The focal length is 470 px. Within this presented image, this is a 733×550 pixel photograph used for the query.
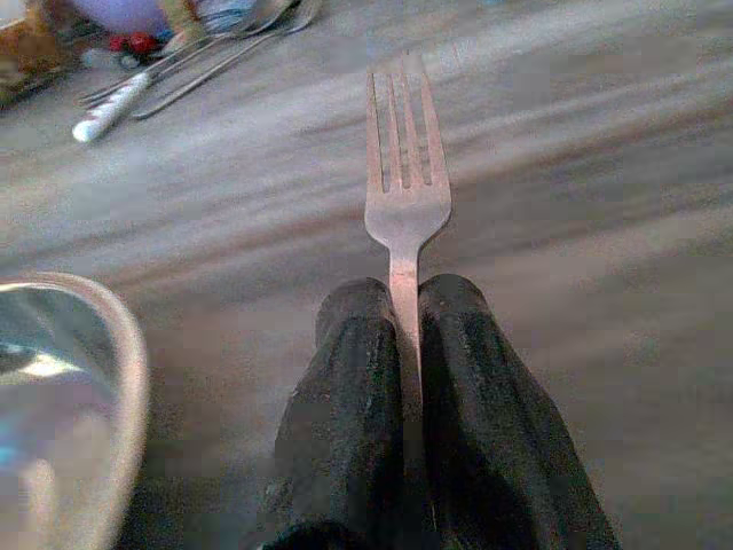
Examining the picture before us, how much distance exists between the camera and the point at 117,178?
22.8 cm

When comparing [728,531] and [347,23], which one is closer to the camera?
[728,531]

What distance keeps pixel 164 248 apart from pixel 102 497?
0.10m

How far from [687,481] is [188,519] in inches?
3.69

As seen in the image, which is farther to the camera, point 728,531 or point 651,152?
point 651,152

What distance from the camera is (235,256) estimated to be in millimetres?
155

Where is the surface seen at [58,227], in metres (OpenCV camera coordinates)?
(-0.135, -0.018, 0.205)

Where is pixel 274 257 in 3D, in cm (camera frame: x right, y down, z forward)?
(-2.9, -0.3, 14.8)

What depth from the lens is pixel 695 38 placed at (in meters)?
0.18

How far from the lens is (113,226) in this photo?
19.2cm

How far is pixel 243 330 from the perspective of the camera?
0.426 ft

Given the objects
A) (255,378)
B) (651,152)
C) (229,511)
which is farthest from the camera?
(651,152)

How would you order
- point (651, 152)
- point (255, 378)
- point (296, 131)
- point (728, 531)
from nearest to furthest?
point (728, 531) < point (255, 378) < point (651, 152) < point (296, 131)

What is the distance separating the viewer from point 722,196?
4.74 inches

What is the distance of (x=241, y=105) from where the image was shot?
0.25 meters

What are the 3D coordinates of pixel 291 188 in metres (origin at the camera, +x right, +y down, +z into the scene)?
(-0.028, -0.030, 0.176)

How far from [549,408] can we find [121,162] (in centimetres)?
24.3

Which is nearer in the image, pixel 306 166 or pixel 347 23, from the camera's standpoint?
pixel 306 166

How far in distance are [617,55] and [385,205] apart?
5.19 inches

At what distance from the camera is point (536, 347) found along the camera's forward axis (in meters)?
0.10

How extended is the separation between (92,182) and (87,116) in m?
0.11

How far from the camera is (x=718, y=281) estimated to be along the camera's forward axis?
104 millimetres

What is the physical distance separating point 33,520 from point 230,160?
0.489 feet
